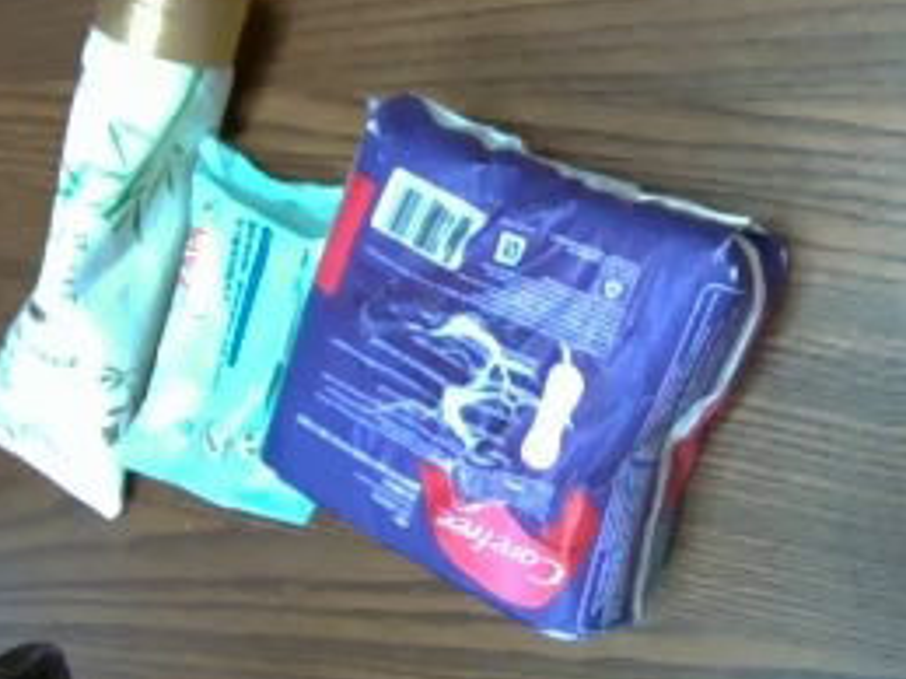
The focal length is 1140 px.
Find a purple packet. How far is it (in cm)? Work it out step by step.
Pixel: (543, 299)
Endpoints: (436, 573), (585, 173)
Size in the image = sqrt((585 - 436)**2 + (573 - 173)**2) = 427 px
Real size ~ 12.5 cm
Depth = focal length * real size / size in the image = 1140 * 12.5 / 427 = 33.4 cm
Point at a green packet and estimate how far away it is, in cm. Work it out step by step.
Pixel: (194, 439)
Endpoints: (210, 499), (293, 185)
Size in the image = sqrt((293 - 210)**2 + (499 - 185)**2) = 325 px
Real size ~ 12.0 cm
Depth = focal length * real size / size in the image = 1140 * 12.0 / 325 = 42.1 cm
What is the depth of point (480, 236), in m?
0.323
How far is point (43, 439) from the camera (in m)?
0.436
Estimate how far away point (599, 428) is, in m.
0.310
